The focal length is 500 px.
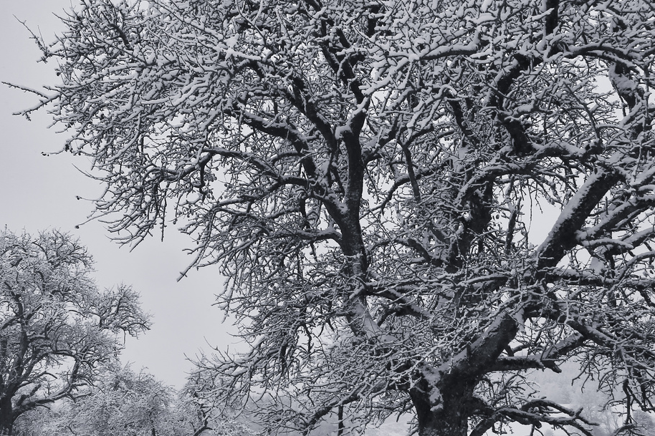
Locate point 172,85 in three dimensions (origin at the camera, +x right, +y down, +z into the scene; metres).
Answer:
(-2.30, -1.97, 7.19)

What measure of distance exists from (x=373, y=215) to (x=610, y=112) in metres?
4.91

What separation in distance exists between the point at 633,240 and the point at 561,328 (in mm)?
1600

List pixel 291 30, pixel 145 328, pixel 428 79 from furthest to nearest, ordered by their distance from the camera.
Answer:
pixel 145 328 > pixel 291 30 > pixel 428 79

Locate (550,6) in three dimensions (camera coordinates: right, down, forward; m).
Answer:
(2.61, -2.51, 5.84)

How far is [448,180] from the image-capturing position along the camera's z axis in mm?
8148

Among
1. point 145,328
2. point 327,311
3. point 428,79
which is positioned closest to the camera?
point 428,79

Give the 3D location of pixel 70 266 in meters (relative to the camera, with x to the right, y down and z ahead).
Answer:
(-15.19, 2.80, 29.20)

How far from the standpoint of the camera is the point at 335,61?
8.60 metres

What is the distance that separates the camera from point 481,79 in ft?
21.7

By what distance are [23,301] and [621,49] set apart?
30.0 metres

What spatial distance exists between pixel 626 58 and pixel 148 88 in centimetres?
623

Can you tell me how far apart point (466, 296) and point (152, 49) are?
581cm

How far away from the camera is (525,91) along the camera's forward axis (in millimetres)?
7886

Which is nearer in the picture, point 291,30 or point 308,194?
point 291,30

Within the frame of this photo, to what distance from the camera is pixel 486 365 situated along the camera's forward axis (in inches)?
312

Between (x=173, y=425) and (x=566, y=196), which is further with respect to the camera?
(x=173, y=425)

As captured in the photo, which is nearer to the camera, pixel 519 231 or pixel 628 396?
pixel 628 396

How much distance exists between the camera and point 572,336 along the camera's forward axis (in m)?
7.66

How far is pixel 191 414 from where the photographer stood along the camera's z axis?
29913 mm

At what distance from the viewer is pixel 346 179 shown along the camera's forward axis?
32.3ft

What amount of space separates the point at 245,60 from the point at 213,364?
22.7 feet

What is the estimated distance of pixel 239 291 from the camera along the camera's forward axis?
32.6ft
